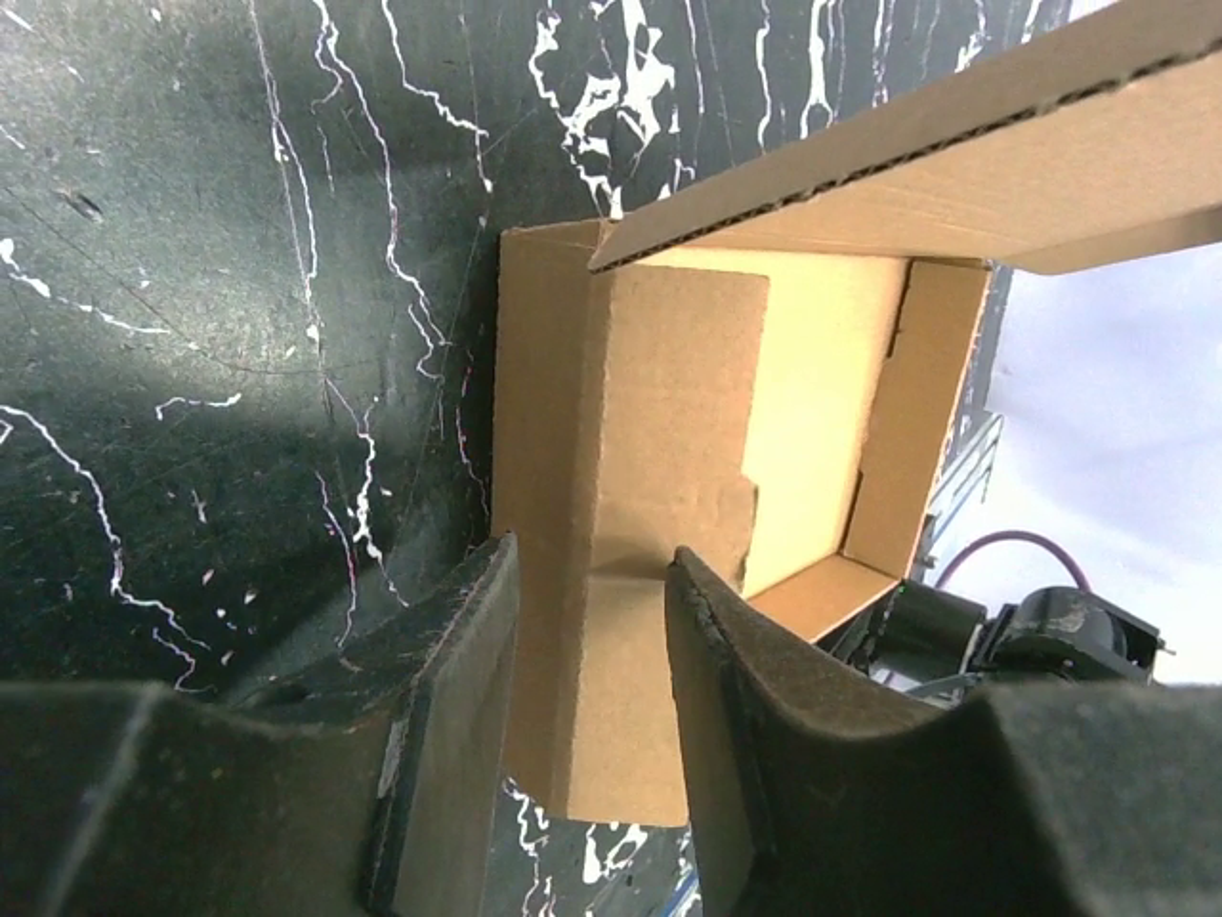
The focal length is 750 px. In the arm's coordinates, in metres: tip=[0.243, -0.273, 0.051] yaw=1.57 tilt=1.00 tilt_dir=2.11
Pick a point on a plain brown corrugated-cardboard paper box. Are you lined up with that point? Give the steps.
Plain brown corrugated-cardboard paper box: pixel (732, 363)
Where the gripper would land if it went straight down: (588, 558)
Gap right in the picture ≈ 0.021 m
Gap up in the picture ≈ 0.038 m
Picture right, in the arm's axes = (cos(yaw), sin(yaw)) = (cos(1.57), sin(1.57)) = (0.001, 1.000)
Picture up, in the arm's axes = (-sin(yaw), cos(yaw)) = (-1.000, 0.001)
Move = gap right × picture right + gap up × picture up = 0.021 × (0.001, 1.000) + 0.038 × (-1.000, 0.001) = (-0.038, 0.021) m
Target = tip + move = (0.243, -0.273) + (-0.038, 0.021) = (0.205, -0.252) m
Distance to move = √((-0.038)² + 0.021²) = 0.043 m
Lined up (within 0.02 m)? 0.043 ≥ 0.02, so no
